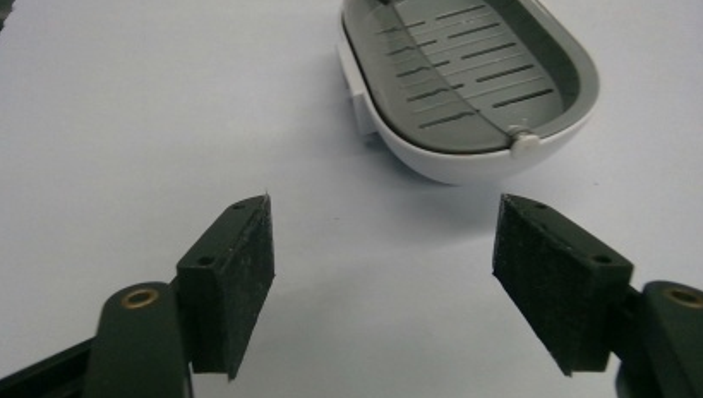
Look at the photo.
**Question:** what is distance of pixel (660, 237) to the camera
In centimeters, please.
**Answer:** 16.8 cm.

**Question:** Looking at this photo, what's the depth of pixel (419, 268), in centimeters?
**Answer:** 14.4 cm.

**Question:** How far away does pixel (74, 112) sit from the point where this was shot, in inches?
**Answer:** 6.6 in.

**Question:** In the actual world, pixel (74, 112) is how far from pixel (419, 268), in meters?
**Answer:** 0.170 m.

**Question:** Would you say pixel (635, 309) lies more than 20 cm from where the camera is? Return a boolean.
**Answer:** False

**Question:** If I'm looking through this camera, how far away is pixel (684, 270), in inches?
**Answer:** 6.3 in.

